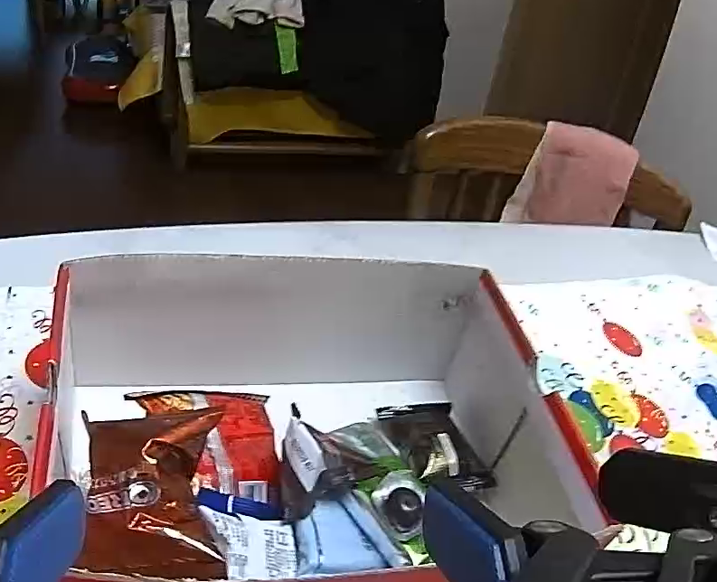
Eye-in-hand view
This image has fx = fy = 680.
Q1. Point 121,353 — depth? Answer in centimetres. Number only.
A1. 42.9

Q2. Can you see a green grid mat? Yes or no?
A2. no

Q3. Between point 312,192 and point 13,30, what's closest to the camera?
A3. point 312,192

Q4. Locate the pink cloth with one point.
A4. 570,171

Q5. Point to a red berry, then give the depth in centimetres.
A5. no red berry visible

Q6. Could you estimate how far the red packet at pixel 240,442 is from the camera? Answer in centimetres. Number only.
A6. 38.3

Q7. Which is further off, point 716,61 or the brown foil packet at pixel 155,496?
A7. point 716,61

